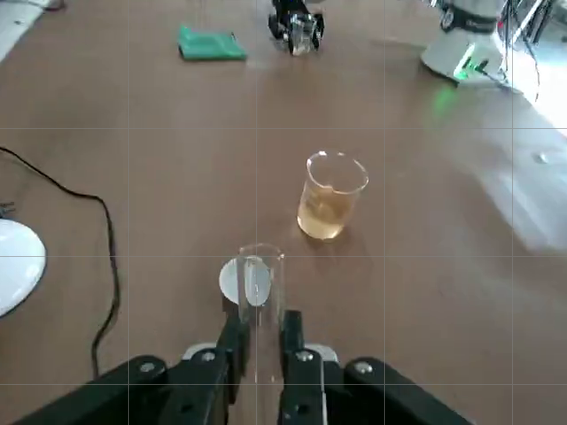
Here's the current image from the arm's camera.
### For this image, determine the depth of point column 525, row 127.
77.3 centimeters.

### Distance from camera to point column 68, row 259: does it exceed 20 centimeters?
Yep.

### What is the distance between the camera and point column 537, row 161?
69.0 centimeters.

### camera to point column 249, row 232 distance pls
46.5 centimeters.

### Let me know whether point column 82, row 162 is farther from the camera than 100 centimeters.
Nope.

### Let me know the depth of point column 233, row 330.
13.0 centimeters.

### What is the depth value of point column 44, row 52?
67.6 centimeters.

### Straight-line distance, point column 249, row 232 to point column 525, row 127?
70.6 centimeters.

